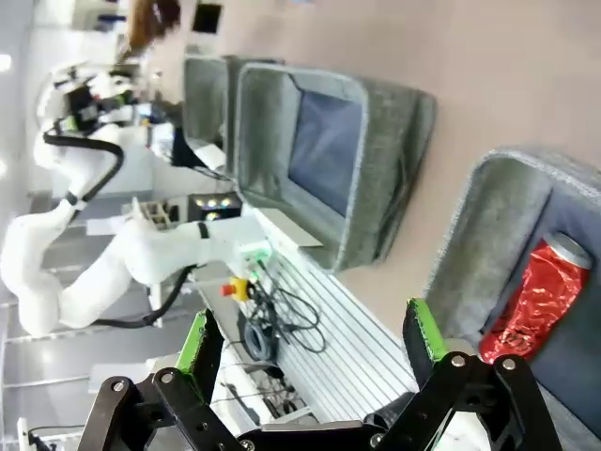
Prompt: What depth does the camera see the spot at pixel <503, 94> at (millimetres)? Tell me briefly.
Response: 272 mm, roughly.

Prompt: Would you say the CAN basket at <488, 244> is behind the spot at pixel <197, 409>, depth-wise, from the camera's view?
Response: yes

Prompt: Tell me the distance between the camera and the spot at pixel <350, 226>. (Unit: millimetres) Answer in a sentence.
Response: That's 351 mm.

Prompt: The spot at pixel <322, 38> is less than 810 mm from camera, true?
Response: yes

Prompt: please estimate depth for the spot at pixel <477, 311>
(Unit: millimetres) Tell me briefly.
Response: About 313 mm.

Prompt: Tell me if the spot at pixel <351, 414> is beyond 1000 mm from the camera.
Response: no

